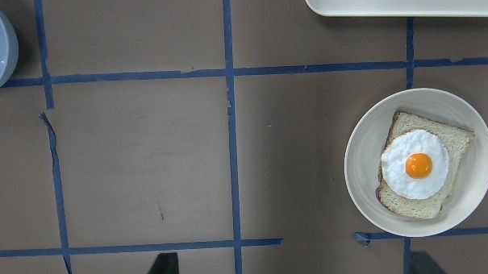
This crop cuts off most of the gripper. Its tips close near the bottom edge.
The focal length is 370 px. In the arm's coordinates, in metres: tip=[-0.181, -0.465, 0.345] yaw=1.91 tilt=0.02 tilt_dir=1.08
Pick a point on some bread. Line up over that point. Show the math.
Bread: at (456, 139)
Going straight down, the gripper lands at: (265, 138)
Gap right in the image: about 0.252 m
Gap up in the image: about -0.002 m
Image right, in the arm's axes = (cos(yaw), sin(yaw)) = (cos(1.91), sin(1.91)) = (-0.333, 0.943)
Image up, in the arm's axes = (-sin(yaw), cos(yaw)) = (-0.943, -0.333)
Move = gap right * image right + gap up * image up = 0.252 * (-0.333, 0.943) + (-0.002) * (-0.943, -0.333) = (-0.082, 0.238) m
Target = tip + move = (-0.181, -0.465) + (-0.082, 0.238) = (-0.263, -0.227) m
Distance to move = sqrt((-0.082)^2 + 0.238^2) = 0.252 m
Lined up already (within 0.02 m)? 0.252 >= 0.02, so no
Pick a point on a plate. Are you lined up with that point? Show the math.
Plate: at (434, 104)
Going straight down, the gripper lands at: (265, 138)
Gap right in the image: about 0.223 m
Gap up in the image: about 0.044 m
Image right, in the arm's axes = (cos(yaw), sin(yaw)) = (cos(1.91), sin(1.91)) = (-0.333, 0.943)
Image up, in the arm's axes = (-sin(yaw), cos(yaw)) = (-0.943, -0.333)
Move = gap right * image right + gap up * image up = 0.223 * (-0.333, 0.943) + 0.044 * (-0.943, -0.333) = (-0.116, 0.196) m
Target = tip + move = (-0.181, -0.465) + (-0.116, 0.196) = (-0.297, -0.269) m
Distance to move = sqrt((-0.116)^2 + 0.196^2) = 0.228 m
Lined up (within 0.02 m)? 0.228 >= 0.02, so no
